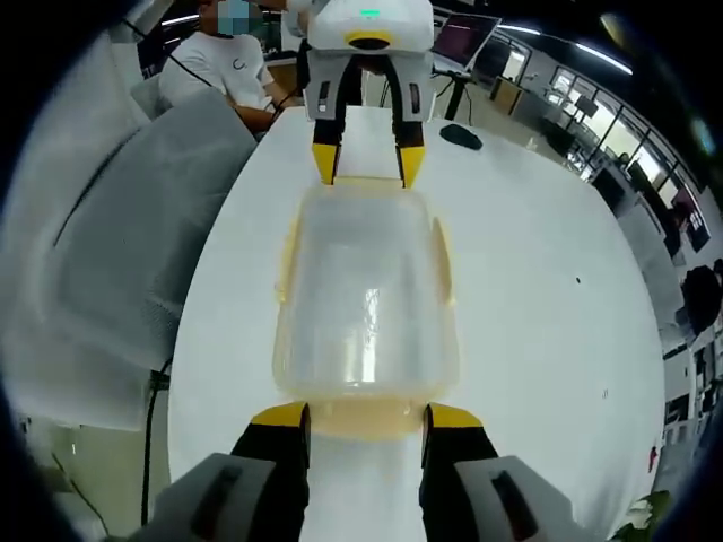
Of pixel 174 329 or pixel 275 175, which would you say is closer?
pixel 174 329

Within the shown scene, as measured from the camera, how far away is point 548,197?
399 millimetres

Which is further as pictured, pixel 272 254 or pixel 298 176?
pixel 298 176

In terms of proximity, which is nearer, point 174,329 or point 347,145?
point 174,329

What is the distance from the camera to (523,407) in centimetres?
19.9

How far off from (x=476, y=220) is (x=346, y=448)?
33.6cm

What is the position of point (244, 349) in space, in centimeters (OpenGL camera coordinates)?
(-11.6, -6.1, -20.8)

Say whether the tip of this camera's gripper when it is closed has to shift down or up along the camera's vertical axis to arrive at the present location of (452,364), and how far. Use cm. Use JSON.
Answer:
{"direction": "down", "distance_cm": 2.1}

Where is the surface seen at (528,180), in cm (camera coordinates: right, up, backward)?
(38.5, 25.0, -41.5)

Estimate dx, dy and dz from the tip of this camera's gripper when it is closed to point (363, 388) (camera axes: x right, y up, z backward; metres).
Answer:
(-0.011, -0.027, -0.052)

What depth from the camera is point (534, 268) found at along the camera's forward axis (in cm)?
29.0

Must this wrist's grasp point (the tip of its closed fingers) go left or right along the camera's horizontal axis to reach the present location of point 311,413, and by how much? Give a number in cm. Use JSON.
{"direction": "left", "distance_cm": 3.9}

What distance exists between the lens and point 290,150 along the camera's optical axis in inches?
14.24

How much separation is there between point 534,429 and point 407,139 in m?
0.332

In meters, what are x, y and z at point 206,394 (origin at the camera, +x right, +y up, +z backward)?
(-0.156, -0.107, -0.181)

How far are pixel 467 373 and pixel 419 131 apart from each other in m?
0.231

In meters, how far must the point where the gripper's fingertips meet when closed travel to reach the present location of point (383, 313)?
0.085

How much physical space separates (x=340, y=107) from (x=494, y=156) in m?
0.464

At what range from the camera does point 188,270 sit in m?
0.267

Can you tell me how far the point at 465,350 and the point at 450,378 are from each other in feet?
0.119

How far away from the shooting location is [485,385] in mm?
210

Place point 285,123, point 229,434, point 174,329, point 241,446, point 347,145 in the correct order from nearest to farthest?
1. point 241,446
2. point 229,434
3. point 174,329
4. point 347,145
5. point 285,123

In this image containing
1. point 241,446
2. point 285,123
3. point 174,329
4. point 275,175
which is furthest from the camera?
point 285,123

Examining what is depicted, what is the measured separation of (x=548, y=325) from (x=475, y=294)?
0.128 m

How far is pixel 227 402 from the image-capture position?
182mm

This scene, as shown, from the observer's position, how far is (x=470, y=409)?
198mm

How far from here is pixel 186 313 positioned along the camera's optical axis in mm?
216
